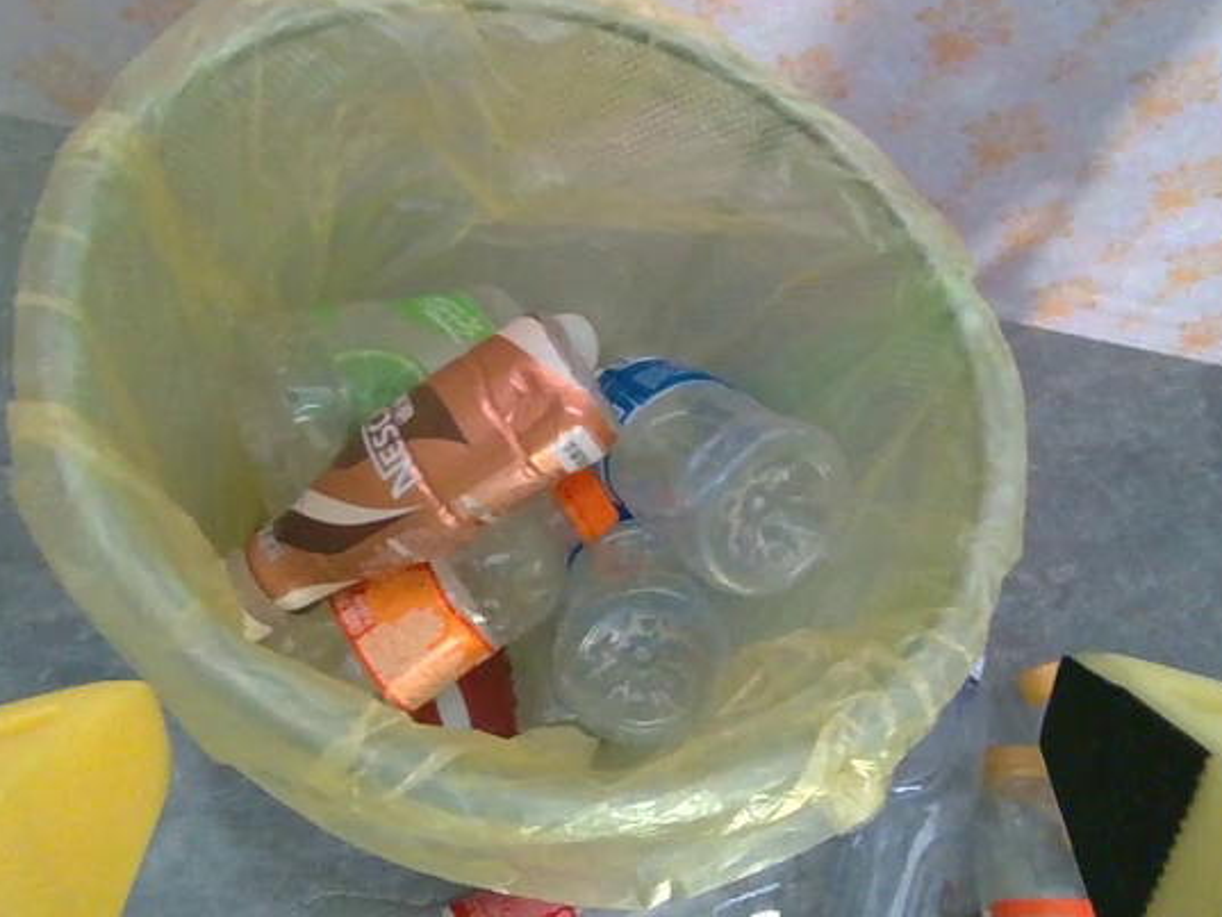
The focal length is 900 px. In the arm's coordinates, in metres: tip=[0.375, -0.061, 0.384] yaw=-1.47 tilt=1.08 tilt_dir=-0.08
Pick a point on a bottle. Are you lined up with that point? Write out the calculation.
Bottle: at (745, 483)
Going straight down, the gripper lands at: (450, 826)
Gap right in the image: about 0.099 m
Gap up in the image: about 0.115 m
Image right, in the arm's axes = (cos(yaw), sin(yaw)) = (cos(-1.47), sin(-1.47)) = (0.101, -0.995)
Image up, in the arm's axes = (-sin(yaw), cos(yaw)) = (0.995, 0.101)
Move = gap right * image right + gap up * image up = 0.099 * (0.101, -0.995) + 0.115 * (0.995, 0.101) = (0.124, -0.087) m
New position = tip + move = (0.375, -0.061) + (0.124, -0.087) = (0.499, -0.148) m
Distance to move = sqrt(0.124^2 + (-0.087)^2) = 0.151 m
Lined up (within 0.02 m)? 0.151 >= 0.02, so no
